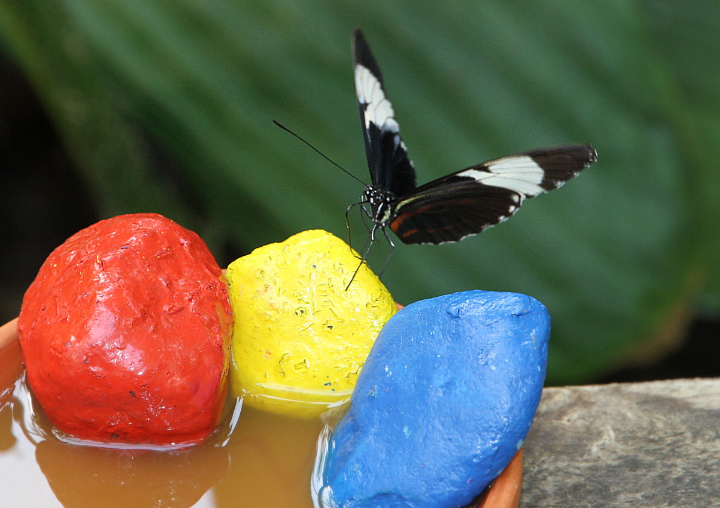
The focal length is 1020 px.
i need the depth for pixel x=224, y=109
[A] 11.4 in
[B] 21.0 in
[A] 11.4 in
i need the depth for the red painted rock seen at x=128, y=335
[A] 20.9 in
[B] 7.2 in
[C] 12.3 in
[B] 7.2 in
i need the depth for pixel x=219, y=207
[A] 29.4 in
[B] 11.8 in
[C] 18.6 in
[B] 11.8 in
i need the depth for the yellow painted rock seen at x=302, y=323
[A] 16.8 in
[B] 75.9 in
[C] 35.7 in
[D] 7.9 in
[D] 7.9 in
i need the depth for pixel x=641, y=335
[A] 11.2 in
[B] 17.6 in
[A] 11.2 in
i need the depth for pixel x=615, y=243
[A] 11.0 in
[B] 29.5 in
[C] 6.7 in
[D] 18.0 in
[A] 11.0 in
